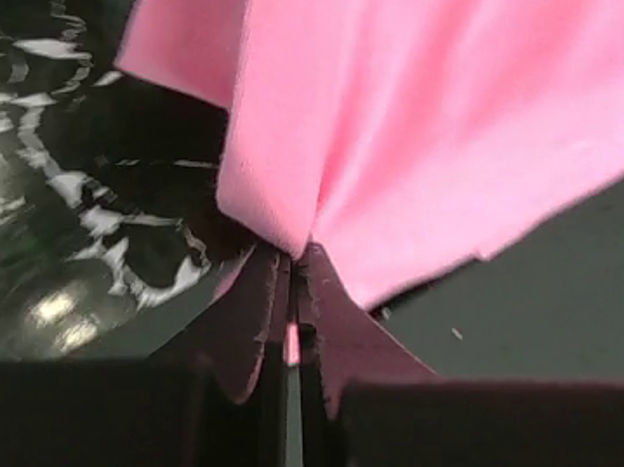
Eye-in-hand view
Roughly how far is the spot at [623, 370] from the spot at [148, 82] in the actual scene in meters? Roughly is fine.
=> 0.20 metres.
How far off is the spot at [23, 360] from whoever took this picture in meters? Roughly is fine.
=> 0.20 metres.
What distance separates the spot at [148, 82] from the camera in meters? Roughly is fine.
=> 0.18 metres.
Distance of the spot at [21, 290] from the lens in meters? Roughly is fine.
=> 0.19 metres.
distance from camera to the spot at [515, 318] in meters? Roughly is fine.
=> 0.24 metres.
What's the camera's distance to the spot at [272, 198] in meters? Roughly is fine.
=> 0.14 metres.
Which one is closer to the lens, the spot at [26, 4] or the spot at [623, 370], in this image?
=> The spot at [26, 4].
